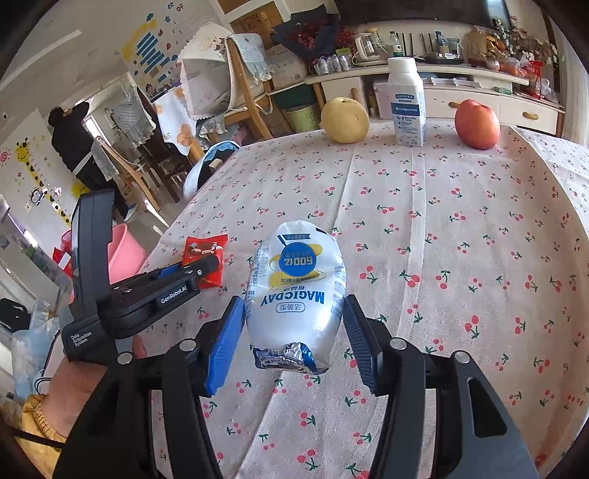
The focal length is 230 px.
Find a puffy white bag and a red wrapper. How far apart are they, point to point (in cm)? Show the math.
Puffy white bag: pixel (297, 276), depth ≈ 12.4 cm
Red wrapper: pixel (197, 248), depth ≈ 24.3 cm
Offset across the image ≈ 11.5 cm
Depth offset = 24.3 − 12.4 = 11.9 cm
Total distance = √(offset across the image² + depth offset²) = √(11.5² + 11.9²) = 16.5 cm
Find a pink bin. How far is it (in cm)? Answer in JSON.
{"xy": [127, 255], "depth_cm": 32.0}
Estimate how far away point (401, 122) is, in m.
0.27
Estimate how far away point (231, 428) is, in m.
0.13
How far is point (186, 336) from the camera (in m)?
0.20
